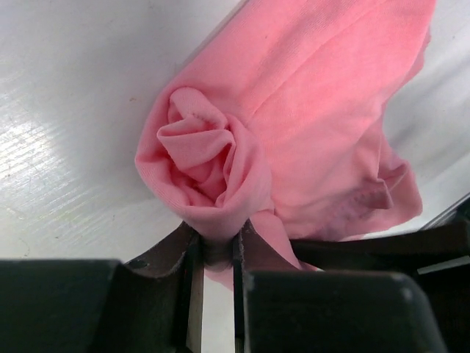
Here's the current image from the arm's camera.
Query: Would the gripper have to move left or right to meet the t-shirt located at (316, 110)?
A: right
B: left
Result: A
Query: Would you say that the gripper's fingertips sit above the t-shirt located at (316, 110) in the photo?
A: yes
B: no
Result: B
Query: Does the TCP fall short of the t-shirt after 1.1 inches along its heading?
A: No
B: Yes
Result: B
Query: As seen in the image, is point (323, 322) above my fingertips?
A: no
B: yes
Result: A
